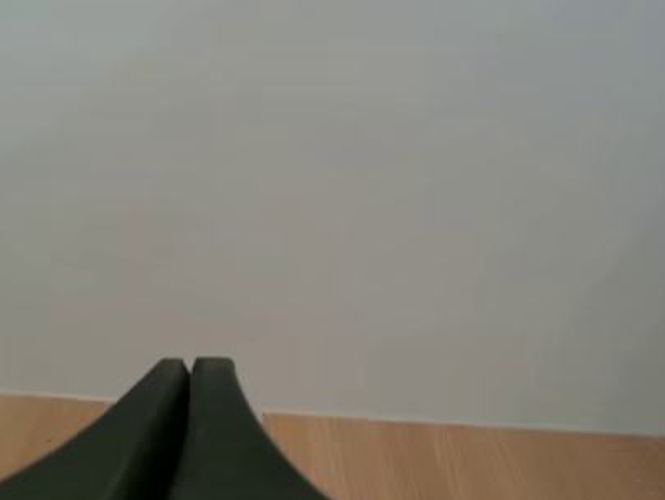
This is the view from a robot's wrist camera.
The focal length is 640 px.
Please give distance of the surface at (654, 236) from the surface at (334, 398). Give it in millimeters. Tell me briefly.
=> Between the surface at (654, 236) and the surface at (334, 398), the distance is 235 mm.
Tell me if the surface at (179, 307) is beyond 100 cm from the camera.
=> No
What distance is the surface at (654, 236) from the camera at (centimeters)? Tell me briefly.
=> Measured from the camera, the surface at (654, 236) is 42.9 cm away.
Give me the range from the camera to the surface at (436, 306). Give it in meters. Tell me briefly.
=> Seen from the camera, the surface at (436, 306) lies at a depth of 0.436 m.
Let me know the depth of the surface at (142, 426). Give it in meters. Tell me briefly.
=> The surface at (142, 426) sits 0.084 m from the camera.
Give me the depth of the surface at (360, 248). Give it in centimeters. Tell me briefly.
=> The distance from the camera to the surface at (360, 248) is 41.9 cm.
